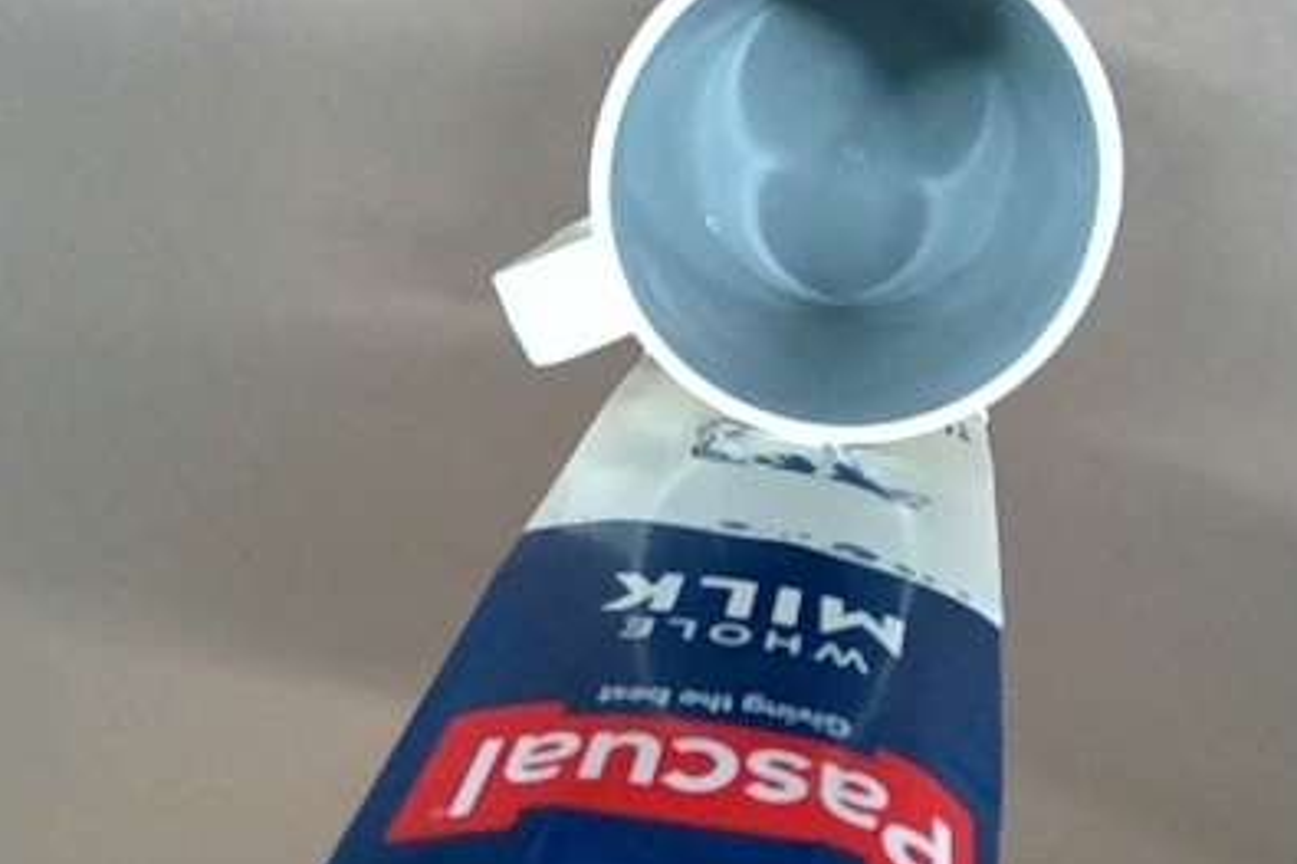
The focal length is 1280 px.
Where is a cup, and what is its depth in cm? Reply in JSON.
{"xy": [861, 175], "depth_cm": 26.1}
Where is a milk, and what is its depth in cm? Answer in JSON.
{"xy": [691, 780], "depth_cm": 11.1}
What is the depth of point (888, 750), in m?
0.12
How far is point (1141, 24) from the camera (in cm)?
26.8
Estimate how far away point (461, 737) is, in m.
0.12
